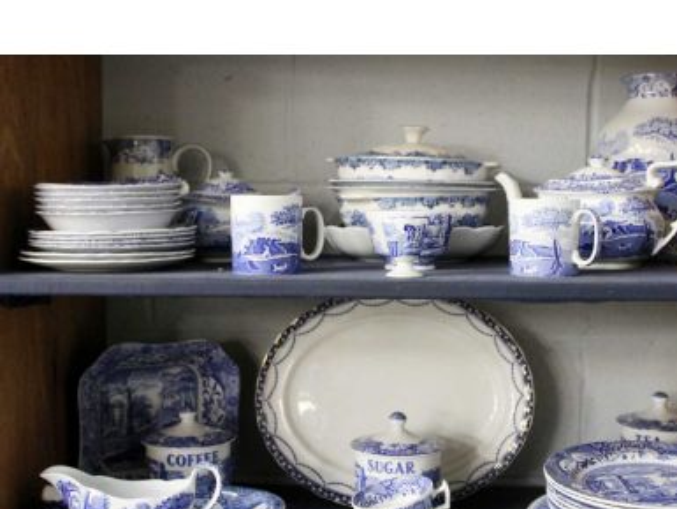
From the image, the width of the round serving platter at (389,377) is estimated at 0.37 m.
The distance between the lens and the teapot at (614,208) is 1.96 m.
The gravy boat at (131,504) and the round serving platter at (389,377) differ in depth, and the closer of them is the gravy boat.
